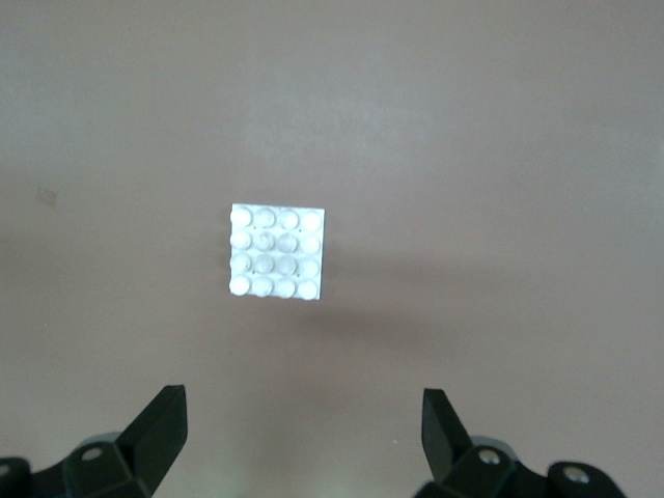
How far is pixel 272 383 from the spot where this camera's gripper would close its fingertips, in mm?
458

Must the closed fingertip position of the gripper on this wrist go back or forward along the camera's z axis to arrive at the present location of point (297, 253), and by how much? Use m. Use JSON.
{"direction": "forward", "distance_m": 0.391}

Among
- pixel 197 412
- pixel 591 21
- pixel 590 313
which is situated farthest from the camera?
pixel 197 412

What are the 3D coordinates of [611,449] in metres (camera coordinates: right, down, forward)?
(0.405, 0.291, 0.582)

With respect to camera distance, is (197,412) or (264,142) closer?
(264,142)

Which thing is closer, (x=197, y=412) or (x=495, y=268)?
(x=495, y=268)

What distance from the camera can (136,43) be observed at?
0.531 m

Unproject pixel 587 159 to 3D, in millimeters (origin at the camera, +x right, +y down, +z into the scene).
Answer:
(334, -121, 525)

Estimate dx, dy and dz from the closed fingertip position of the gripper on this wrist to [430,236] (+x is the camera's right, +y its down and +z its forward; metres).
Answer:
(0.141, -0.080, 0.387)

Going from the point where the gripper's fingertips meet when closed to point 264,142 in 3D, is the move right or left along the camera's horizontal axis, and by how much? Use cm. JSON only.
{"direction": "left", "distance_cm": 8.5}

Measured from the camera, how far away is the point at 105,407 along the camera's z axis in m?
0.613

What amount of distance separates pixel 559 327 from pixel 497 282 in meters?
0.111

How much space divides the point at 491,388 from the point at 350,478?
25.4cm

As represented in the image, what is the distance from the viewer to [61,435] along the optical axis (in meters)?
0.623

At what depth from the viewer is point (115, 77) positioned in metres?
0.539

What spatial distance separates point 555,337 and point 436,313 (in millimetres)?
172

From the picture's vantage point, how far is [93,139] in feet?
1.815

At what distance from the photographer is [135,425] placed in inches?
4.70

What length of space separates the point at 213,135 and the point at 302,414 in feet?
1.384

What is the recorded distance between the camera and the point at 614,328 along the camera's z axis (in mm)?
556

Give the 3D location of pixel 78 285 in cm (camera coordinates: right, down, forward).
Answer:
(-37.7, 5.2, 58.6)

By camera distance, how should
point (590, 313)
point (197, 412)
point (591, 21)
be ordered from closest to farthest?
point (591, 21), point (590, 313), point (197, 412)

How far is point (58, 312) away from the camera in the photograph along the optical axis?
0.594 meters

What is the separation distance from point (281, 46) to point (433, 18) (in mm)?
198

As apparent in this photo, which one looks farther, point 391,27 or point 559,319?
point 559,319

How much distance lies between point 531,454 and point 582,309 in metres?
0.229

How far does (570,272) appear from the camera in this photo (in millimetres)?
549
